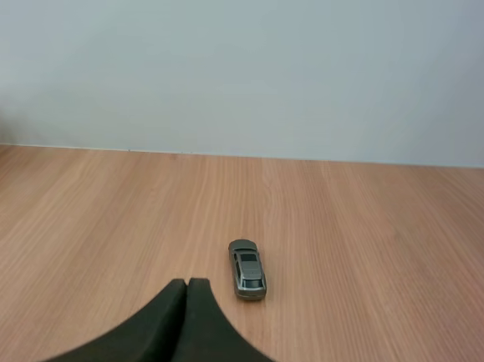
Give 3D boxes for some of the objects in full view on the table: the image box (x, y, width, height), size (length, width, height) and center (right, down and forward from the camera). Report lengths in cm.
1. gray toy car: [228, 239, 39, 61], [5.9, 2.5, 2.2], [0.3, 7.8, 28.1] cm

